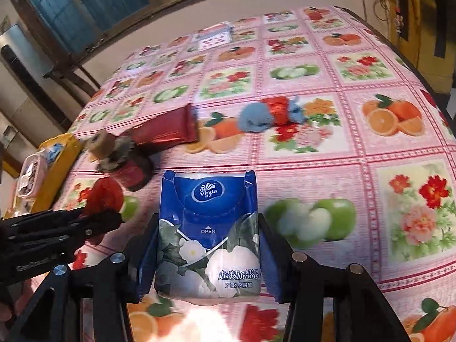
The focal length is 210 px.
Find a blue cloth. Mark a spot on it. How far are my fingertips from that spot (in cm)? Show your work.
Where the fingertips would meet: pixel (208, 221), depth ≈ 12.9 cm
Blue cloth: pixel (255, 118), depth ≈ 23.5 cm
Forward = object depth - fingertip depth = 23.5 - 12.9 = 10.6 cm
Right of the fingertips ≈ 5.7 cm
Down from the fingertips ≈ -9.2 cm
Distance = √(forward² + right² + down²) = √(10.6² + 5.7² + (-9.2)²) = 15.1 cm
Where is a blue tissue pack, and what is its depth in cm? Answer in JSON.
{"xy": [209, 255], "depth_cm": 9.4}
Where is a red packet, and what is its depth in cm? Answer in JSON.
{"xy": [172, 128], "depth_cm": 28.8}
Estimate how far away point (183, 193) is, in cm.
11.4
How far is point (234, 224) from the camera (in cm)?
10.2
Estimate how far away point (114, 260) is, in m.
0.073
